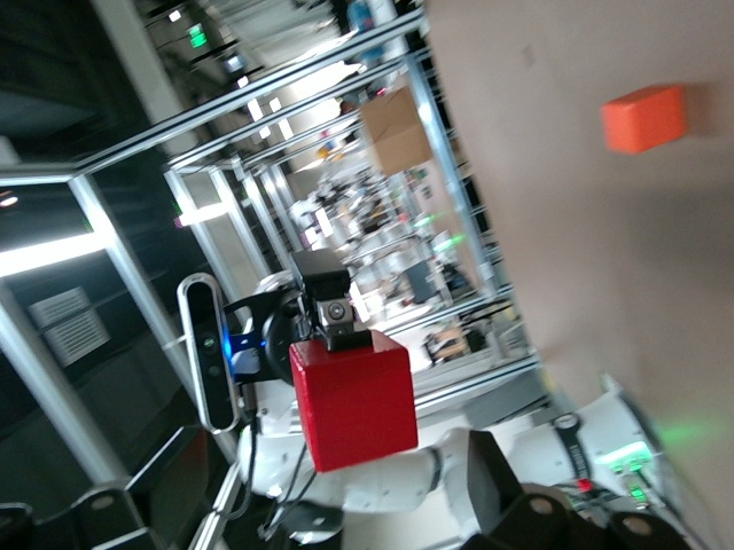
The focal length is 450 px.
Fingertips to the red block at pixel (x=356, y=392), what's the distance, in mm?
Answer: Looks like 30 millimetres.
